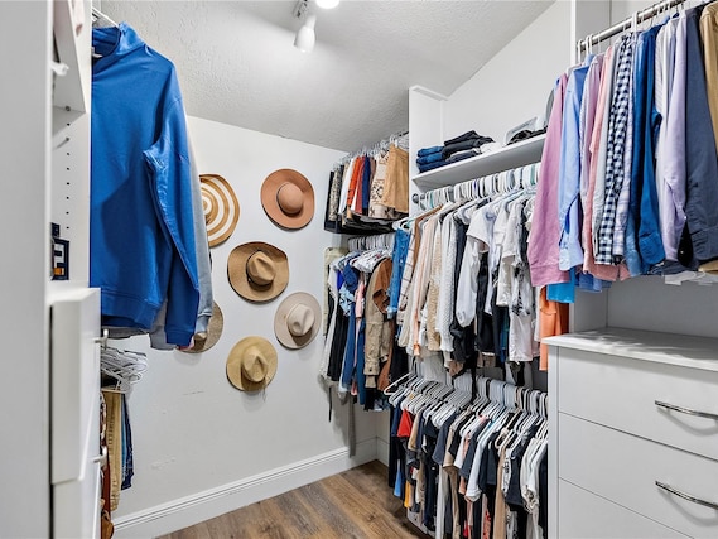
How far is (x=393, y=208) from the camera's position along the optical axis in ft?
6.45

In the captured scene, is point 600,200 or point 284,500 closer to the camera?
point 600,200

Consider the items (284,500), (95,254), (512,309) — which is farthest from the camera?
(284,500)

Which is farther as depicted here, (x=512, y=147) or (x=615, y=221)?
(x=512, y=147)

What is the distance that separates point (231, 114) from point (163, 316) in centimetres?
139

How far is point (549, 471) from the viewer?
1.09 m

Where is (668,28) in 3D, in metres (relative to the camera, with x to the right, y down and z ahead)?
(0.74, -0.58, 0.86)

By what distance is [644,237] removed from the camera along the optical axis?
843 millimetres

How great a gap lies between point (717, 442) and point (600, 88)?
0.90 metres

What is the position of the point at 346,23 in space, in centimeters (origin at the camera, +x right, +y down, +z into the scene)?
(-5, -102, 153)

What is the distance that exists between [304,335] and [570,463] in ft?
5.10

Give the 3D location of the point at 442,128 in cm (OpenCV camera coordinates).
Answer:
(47, -79, 204)

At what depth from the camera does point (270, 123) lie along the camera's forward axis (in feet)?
6.76

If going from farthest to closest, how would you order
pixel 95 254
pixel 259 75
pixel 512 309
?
pixel 259 75, pixel 512 309, pixel 95 254

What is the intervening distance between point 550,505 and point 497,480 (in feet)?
0.76

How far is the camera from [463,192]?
166 cm

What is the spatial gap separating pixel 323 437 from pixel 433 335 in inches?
50.6

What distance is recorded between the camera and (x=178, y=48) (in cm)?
155

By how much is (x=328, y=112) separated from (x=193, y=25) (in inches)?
29.7

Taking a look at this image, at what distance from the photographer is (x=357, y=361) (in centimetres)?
203

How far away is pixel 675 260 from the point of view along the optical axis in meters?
0.81

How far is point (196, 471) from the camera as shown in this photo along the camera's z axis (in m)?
1.94

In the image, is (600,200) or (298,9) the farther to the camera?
(298,9)
